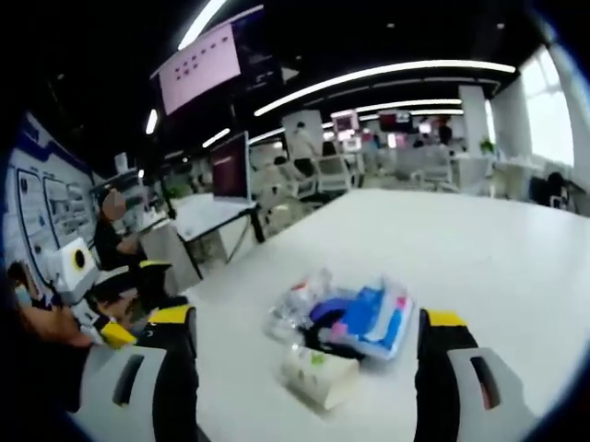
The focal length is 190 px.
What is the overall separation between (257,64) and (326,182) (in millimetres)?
2414

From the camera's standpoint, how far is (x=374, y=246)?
1.751 feet

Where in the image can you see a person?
(115, 239)

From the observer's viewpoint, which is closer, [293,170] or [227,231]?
[227,231]

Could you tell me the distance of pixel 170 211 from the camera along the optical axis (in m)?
1.275

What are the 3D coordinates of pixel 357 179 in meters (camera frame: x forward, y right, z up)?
(2.986, 0.834, 0.731)

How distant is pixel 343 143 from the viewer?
11.327 ft

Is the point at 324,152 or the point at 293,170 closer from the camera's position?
the point at 324,152

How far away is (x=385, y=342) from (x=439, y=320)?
16.9cm

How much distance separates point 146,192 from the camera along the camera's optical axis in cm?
333.5

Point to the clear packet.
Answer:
(299, 308)

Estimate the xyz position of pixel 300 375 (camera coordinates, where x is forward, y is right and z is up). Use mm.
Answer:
(187, -6, -184)

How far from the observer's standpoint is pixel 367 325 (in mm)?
237

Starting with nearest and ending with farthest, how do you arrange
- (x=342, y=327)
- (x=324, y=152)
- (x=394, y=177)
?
(x=342, y=327)
(x=324, y=152)
(x=394, y=177)

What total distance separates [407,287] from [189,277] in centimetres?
181.6

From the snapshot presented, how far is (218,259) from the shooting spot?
1978mm

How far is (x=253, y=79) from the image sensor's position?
0.480 meters

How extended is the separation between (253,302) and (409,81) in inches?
230.29

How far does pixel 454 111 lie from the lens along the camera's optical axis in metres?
3.491
